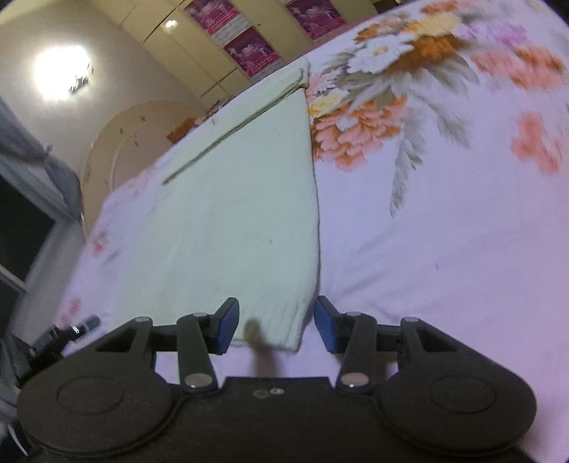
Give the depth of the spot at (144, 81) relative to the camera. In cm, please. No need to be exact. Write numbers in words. one hundred ninety-six centimetres
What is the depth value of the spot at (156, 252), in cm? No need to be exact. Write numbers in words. thirty-six centimetres
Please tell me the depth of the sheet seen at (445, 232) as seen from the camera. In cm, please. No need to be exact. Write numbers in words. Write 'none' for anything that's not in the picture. thirteen centimetres
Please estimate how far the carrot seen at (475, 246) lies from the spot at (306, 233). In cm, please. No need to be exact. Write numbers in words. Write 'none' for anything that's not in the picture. none
